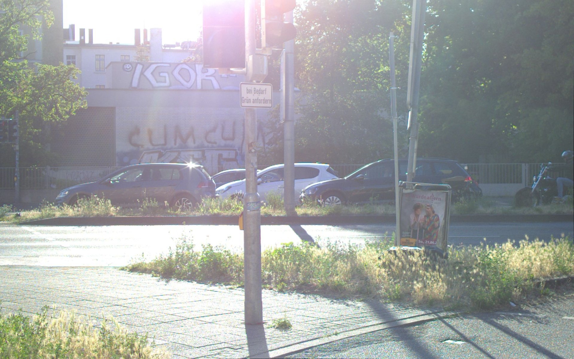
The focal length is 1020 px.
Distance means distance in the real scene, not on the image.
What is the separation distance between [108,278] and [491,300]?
5.39 metres

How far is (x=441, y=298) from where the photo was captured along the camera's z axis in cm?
1081

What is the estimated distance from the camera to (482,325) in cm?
992

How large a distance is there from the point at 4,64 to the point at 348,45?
534 inches

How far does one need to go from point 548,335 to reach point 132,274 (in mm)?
6508

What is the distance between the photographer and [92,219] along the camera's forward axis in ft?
75.0

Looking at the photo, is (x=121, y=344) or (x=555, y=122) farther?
(x=555, y=122)

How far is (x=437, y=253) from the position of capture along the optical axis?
39.2 feet

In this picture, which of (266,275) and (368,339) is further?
(266,275)

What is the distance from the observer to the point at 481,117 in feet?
167

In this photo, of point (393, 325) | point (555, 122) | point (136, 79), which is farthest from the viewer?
point (136, 79)

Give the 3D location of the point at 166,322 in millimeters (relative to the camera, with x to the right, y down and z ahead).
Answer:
(-1121, 1375, 9668)

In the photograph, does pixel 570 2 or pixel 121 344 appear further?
pixel 570 2

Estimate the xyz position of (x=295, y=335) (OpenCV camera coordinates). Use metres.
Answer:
(0.09, 1.40, 9.08)

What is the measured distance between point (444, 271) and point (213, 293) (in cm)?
270

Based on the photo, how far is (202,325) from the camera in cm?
957

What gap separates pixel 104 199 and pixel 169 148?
26714mm

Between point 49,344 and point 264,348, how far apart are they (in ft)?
7.48

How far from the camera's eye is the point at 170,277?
1358cm

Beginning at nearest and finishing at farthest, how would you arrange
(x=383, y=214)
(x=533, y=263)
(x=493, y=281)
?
(x=493, y=281), (x=533, y=263), (x=383, y=214)

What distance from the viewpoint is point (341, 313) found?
1022 centimetres

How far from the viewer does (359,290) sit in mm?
11492

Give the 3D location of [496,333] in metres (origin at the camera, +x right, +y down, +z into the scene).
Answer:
(1.93, 1.43, 9.37)
